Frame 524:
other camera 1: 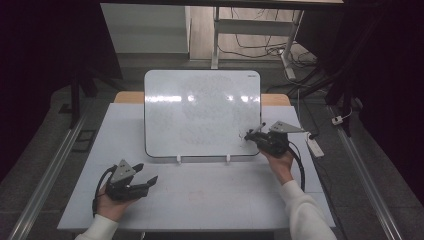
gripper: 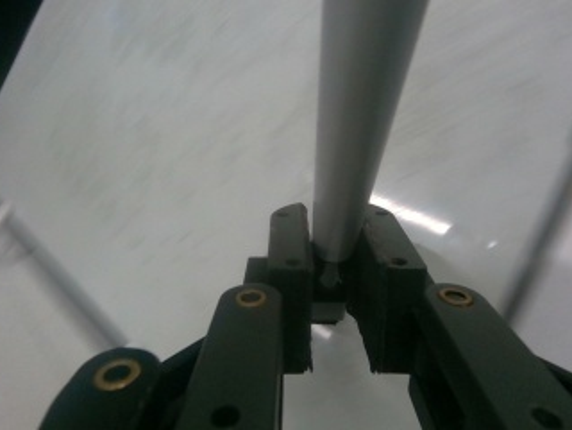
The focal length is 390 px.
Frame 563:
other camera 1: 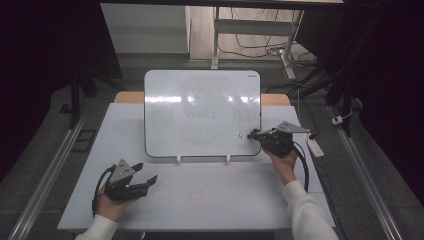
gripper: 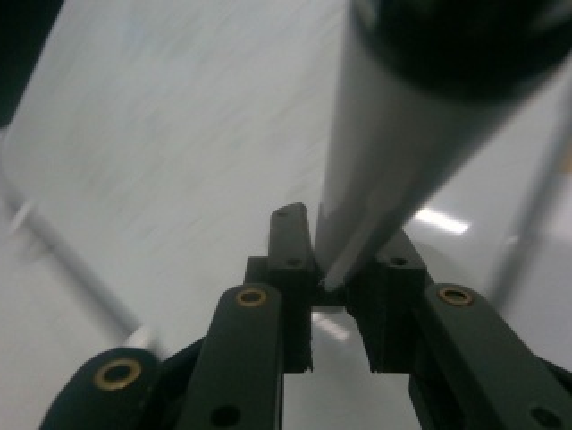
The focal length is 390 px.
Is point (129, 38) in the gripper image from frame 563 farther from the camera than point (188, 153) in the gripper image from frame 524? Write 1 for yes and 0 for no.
1
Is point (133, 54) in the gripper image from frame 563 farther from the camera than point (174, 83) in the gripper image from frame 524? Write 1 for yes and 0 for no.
1
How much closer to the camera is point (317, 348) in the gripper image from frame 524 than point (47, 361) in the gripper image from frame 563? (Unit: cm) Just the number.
10.1
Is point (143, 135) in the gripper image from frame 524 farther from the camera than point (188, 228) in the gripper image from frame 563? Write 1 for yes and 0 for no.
1
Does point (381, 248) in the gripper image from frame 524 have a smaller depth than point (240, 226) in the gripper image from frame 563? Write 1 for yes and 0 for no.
1
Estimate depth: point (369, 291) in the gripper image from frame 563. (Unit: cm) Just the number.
8.3
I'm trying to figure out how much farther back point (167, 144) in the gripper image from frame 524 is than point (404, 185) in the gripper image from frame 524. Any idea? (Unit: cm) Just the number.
6.8
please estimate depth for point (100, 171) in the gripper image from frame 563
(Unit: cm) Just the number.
23.0
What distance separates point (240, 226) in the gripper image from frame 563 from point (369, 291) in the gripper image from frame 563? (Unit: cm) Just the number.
8.2
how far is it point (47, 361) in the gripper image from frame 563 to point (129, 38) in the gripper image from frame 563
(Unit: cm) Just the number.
19.8
